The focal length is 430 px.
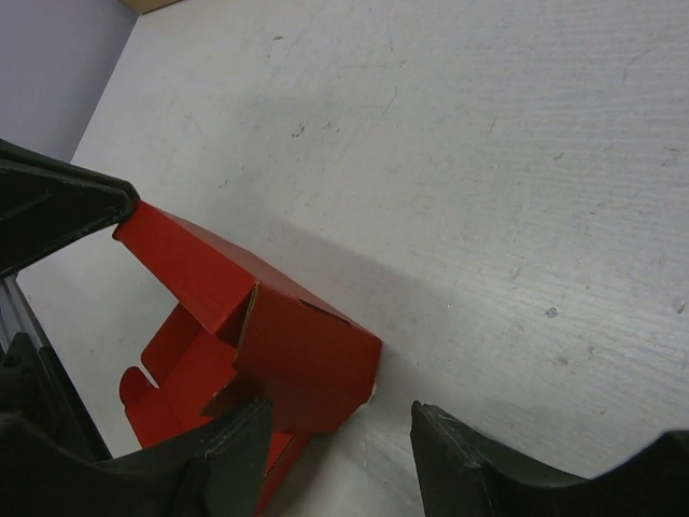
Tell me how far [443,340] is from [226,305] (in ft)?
0.294

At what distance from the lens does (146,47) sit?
545 mm

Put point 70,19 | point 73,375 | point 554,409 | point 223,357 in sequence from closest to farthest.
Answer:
point 554,409 < point 223,357 < point 73,375 < point 70,19

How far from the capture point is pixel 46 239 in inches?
8.29

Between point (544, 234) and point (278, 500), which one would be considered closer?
point (544, 234)

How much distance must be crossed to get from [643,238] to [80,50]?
71.9 cm

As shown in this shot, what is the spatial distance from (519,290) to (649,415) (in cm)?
5.6

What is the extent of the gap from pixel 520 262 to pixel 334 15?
0.234 m

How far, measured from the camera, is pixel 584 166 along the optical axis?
16.2 cm

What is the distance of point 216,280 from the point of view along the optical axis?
0.496ft

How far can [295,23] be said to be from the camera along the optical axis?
1.087ft

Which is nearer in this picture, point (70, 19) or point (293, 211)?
point (293, 211)

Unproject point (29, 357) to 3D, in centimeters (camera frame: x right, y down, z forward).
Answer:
(-32.4, 10.4, 43.4)

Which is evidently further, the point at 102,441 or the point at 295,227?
the point at 102,441

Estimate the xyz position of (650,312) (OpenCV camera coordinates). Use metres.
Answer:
(0.099, 0.018, 0.135)

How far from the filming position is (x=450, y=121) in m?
0.209

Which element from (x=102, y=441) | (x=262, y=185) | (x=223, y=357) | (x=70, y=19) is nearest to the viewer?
(x=223, y=357)

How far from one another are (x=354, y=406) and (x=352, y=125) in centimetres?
16.0

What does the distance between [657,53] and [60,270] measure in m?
0.570

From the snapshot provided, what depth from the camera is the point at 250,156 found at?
31.2 centimetres

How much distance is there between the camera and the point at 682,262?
0.440ft

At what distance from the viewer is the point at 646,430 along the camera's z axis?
0.415 feet

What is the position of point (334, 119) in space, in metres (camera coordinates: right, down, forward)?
(-0.005, -0.086, 0.265)
